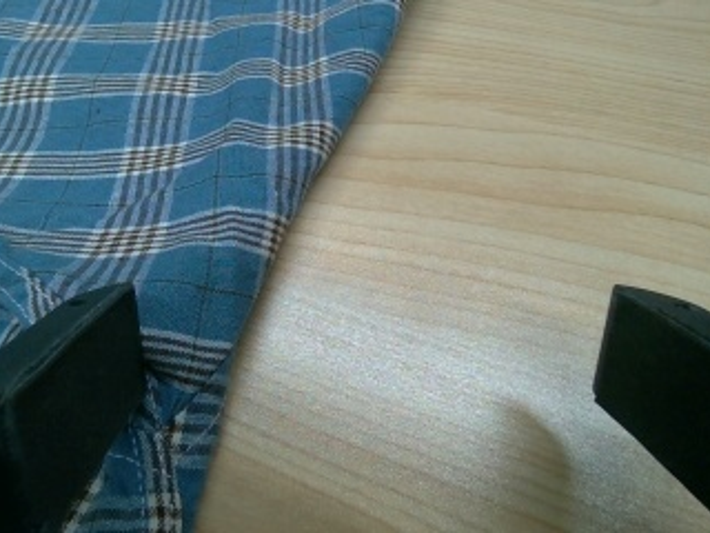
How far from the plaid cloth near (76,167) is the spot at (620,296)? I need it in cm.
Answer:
13.8
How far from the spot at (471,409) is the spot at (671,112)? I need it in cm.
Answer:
13.3
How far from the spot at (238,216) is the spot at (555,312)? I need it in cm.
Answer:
8.4
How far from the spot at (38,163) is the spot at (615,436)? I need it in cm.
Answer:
16.5
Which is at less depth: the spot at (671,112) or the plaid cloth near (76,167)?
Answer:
plaid cloth near (76,167)
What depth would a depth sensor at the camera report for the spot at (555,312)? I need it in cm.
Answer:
12.4
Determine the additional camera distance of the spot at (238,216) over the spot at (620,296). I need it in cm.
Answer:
4.3
